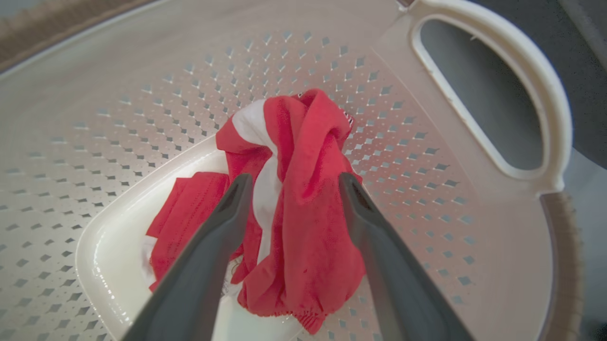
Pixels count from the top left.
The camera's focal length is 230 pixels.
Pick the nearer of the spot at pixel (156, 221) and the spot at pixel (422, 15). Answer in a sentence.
I'd say the spot at pixel (422, 15).
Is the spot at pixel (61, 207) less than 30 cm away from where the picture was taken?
yes
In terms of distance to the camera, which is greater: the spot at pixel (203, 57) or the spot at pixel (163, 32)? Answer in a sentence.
I'd go with the spot at pixel (203, 57).
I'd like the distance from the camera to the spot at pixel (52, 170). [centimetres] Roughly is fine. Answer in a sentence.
The depth is 12 cm.
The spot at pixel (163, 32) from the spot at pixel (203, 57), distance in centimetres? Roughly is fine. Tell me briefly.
Best guess: 3 cm.
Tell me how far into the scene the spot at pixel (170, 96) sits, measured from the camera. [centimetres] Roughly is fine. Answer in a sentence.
That's 15 cm.
